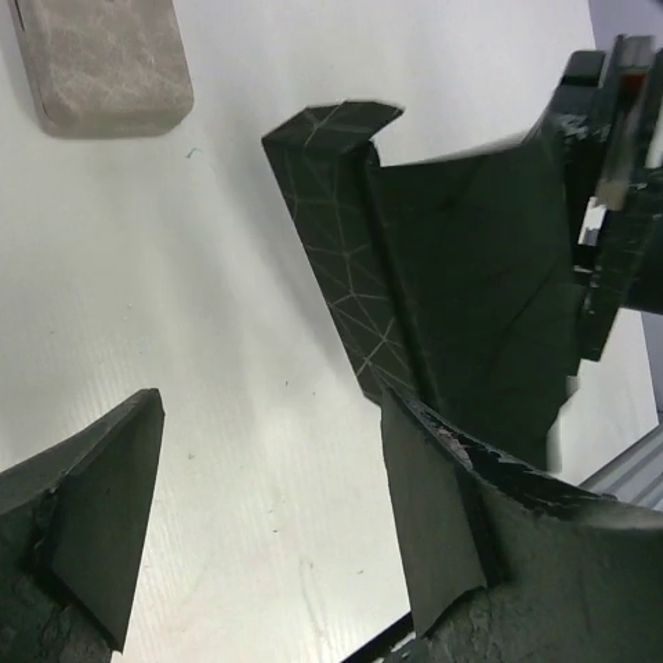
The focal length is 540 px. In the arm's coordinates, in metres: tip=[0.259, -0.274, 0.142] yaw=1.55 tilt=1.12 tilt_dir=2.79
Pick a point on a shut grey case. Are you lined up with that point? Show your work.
Shut grey case: pixel (102, 62)
Where the gripper would land if it went straight down: (118, 402)
Offset right in the image ≈ -0.026 m
Offset up in the image ≈ 0.142 m
Image right, in the arm's axes = (cos(yaw), sin(yaw)) = (cos(1.55), sin(1.55)) = (0.021, 1.000)
Image up, in the arm's axes = (-sin(yaw), cos(yaw)) = (-1.000, 0.021)
Move = offset right · image right + offset up · image up = -0.026 · (0.021, 1.000) + 0.142 · (-1.000, 0.021) = (-0.143, -0.023) m
Target = tip + move = (0.259, -0.274) + (-0.143, -0.023) = (0.116, -0.297) m
Distance to move = √((-0.143)² + (-0.023)²) = 0.145 m
Lined up (within 0.02 m)? 0.145 ≥ 0.02, so no
